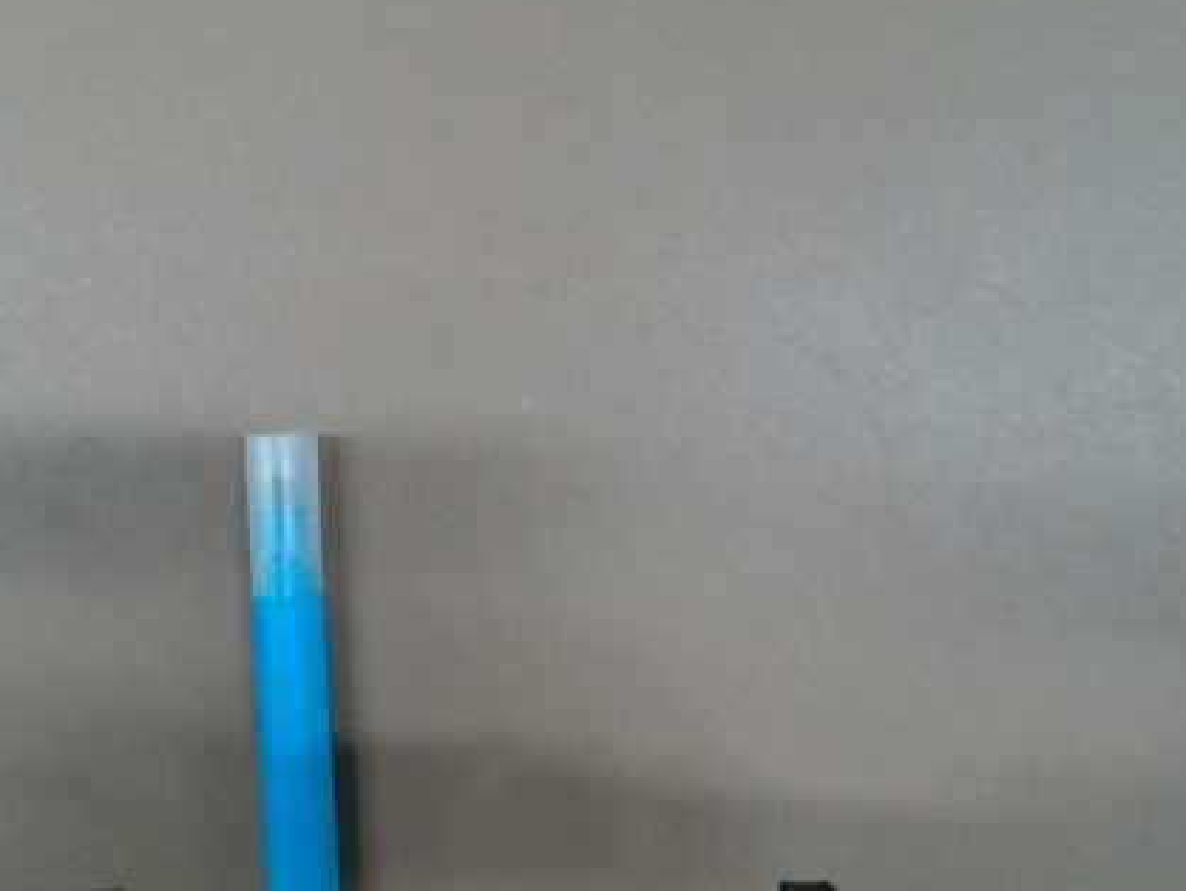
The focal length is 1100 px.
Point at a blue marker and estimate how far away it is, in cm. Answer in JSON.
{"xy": [299, 776], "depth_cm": 22.9}
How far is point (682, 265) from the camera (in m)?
0.23
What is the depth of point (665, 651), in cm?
23.5
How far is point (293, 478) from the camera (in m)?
0.23
